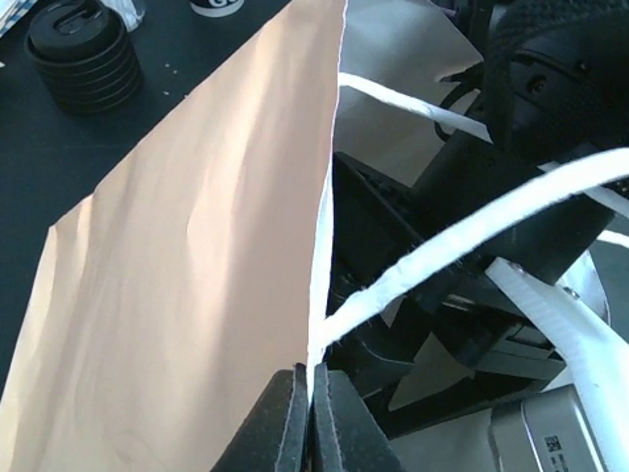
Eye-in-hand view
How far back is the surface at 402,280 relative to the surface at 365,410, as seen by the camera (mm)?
52mm

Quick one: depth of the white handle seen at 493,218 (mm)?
115mm

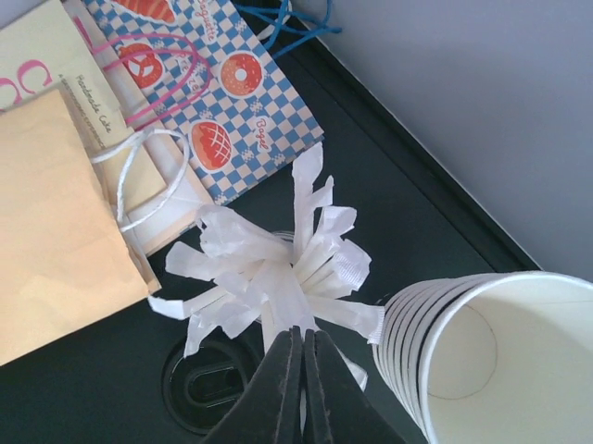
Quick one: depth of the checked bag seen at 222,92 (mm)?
371mm

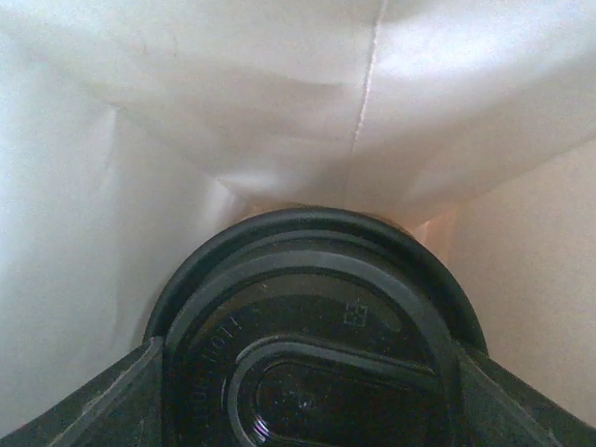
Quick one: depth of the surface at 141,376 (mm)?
77mm

